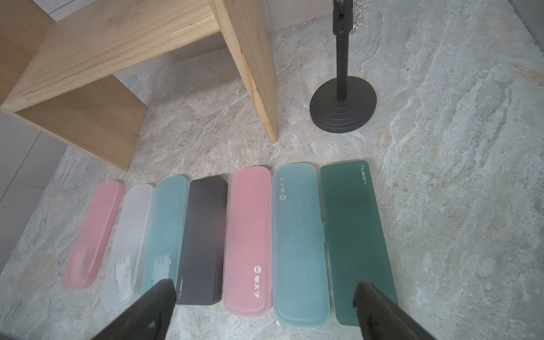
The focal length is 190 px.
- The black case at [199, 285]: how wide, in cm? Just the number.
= 7.7
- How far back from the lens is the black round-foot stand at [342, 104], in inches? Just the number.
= 13.2
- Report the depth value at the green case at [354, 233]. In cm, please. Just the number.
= 25.7
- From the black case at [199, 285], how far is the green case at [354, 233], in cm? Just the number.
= 24.2
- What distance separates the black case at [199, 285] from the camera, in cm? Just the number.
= 29.8
